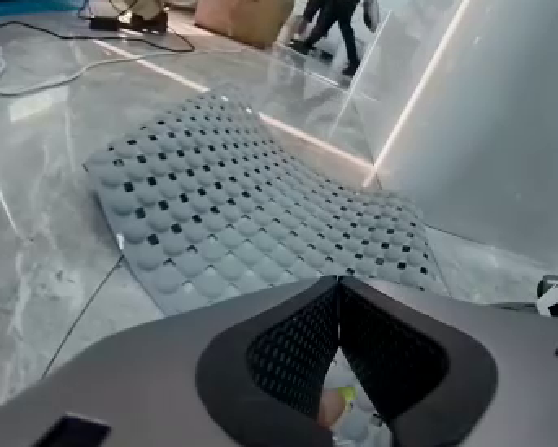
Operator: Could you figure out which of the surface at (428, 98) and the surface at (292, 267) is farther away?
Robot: the surface at (428, 98)
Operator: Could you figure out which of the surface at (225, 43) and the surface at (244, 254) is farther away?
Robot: the surface at (225, 43)
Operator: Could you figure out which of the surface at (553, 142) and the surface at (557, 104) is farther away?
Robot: the surface at (553, 142)
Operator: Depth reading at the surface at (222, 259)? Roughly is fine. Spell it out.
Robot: two hundred sixty-three millimetres
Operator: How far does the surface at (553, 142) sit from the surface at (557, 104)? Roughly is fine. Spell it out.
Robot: seventy-six millimetres
